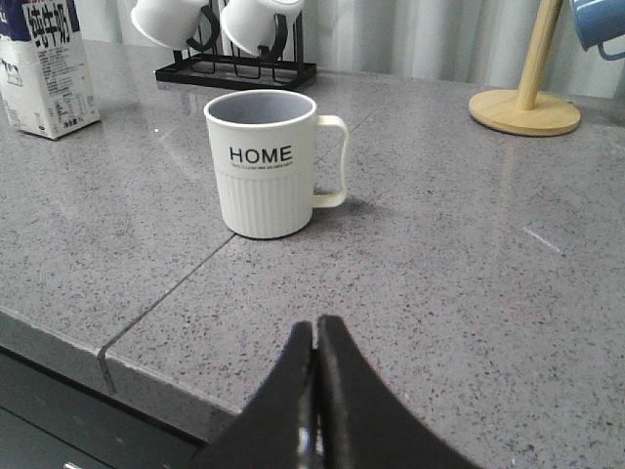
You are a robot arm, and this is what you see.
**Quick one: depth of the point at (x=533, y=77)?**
563 mm

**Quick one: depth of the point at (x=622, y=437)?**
237 mm

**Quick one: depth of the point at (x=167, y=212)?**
416 mm

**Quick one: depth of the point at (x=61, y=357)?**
304 mm

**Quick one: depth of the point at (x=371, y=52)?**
793 mm

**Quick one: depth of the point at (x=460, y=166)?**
487 mm

